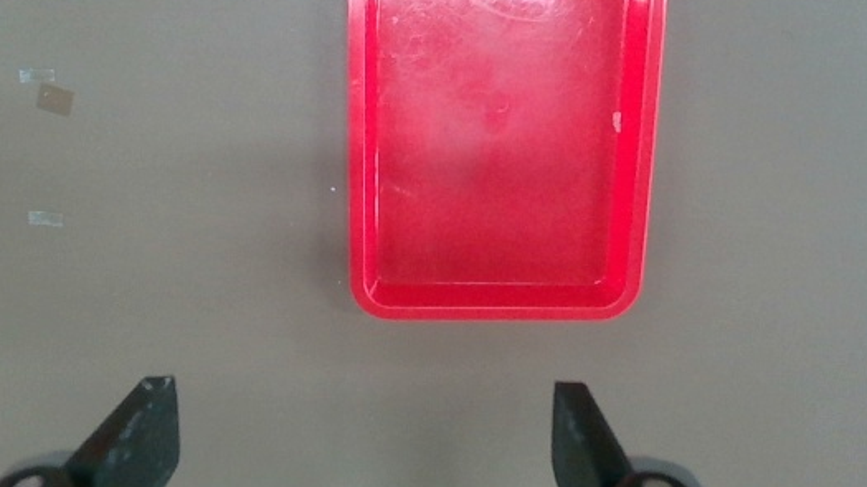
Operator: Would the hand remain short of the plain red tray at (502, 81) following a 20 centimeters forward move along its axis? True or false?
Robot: true
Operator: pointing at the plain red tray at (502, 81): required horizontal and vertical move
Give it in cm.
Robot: 9.4 centimeters right and 8.4 centimeters up
